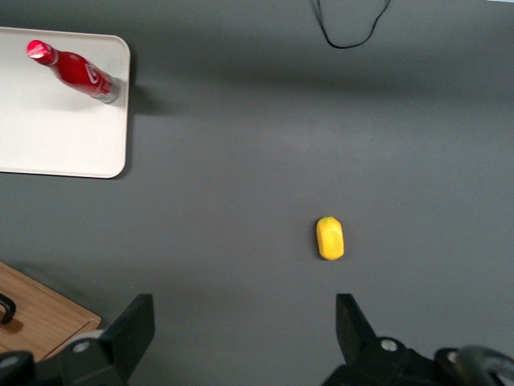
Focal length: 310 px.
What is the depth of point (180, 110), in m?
0.593
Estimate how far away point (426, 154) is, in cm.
60.8
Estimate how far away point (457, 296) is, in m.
0.623
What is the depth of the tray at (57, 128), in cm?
58.9
